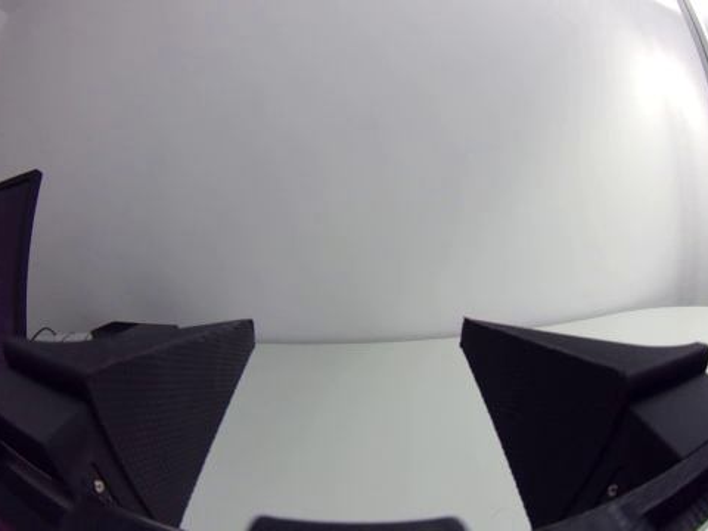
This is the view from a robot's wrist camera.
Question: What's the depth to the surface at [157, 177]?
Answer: ~0.757 meters

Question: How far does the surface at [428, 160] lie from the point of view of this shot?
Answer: ~0.726 meters

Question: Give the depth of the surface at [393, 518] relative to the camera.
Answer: ~0.265 meters

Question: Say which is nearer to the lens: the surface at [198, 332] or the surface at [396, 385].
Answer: the surface at [198, 332]

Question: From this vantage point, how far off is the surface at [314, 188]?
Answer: ~0.750 meters

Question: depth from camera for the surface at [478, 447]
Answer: ~0.362 meters

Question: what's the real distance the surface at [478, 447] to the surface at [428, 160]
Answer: ~0.597 meters

